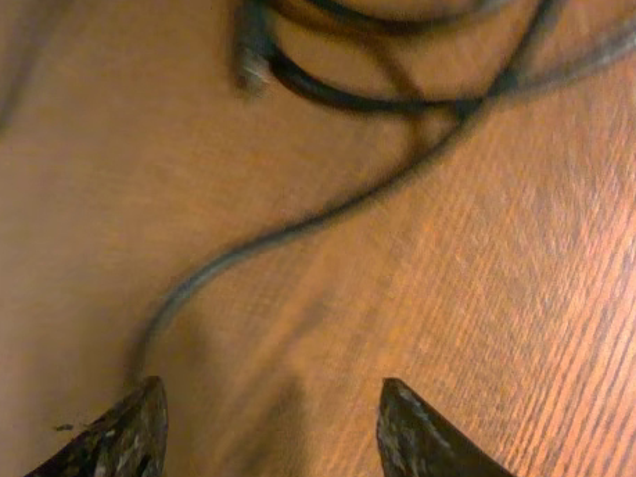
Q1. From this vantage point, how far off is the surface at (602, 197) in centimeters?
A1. roughly 14.1 cm

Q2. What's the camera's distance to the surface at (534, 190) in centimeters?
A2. roughly 14.7 cm

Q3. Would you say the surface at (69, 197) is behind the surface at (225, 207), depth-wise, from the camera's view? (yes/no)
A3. yes

